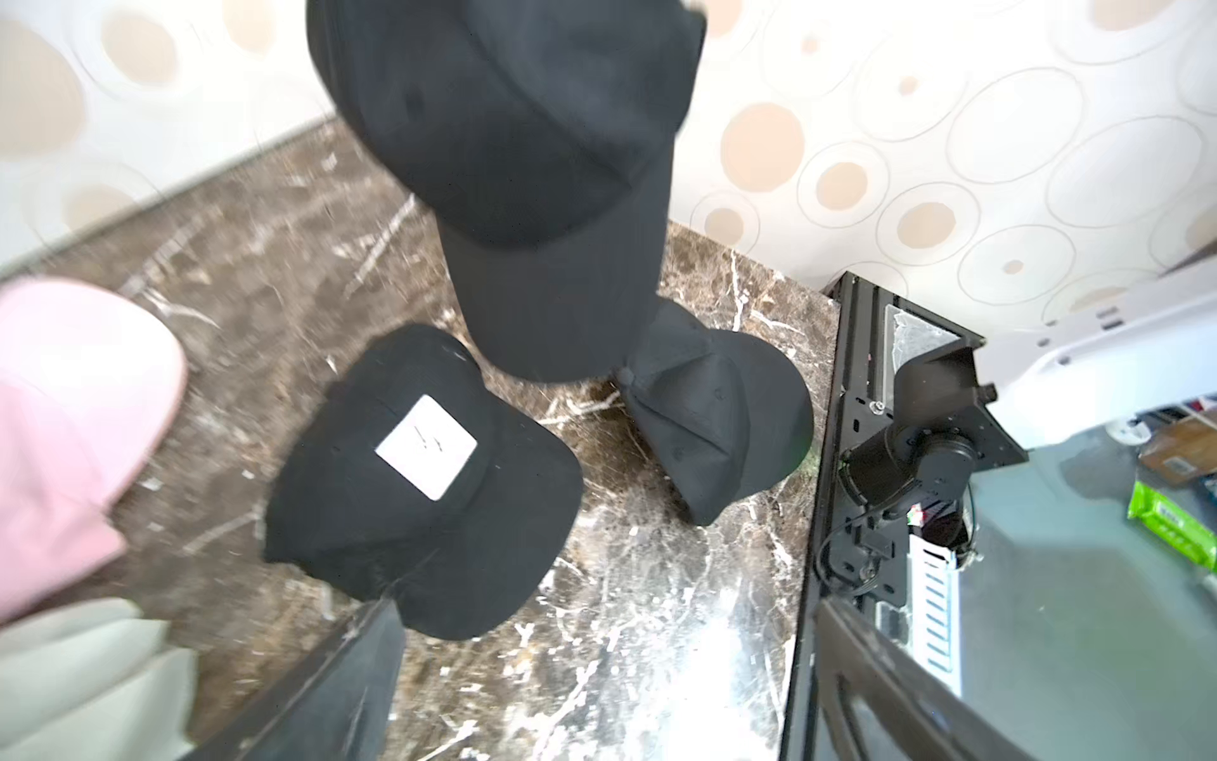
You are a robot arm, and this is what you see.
Question: A snug case is made for the black cap at (424, 505) and another for the white tag at (428, 448). Which case should the gripper reach for to store the white tag at (428, 448), the smaller box or the bigger box?
Answer: the smaller box

Question: Suppose I mirror this picture across its horizontal axis. Would the black cap at (424, 505) then appear on the right or left?
Answer: left

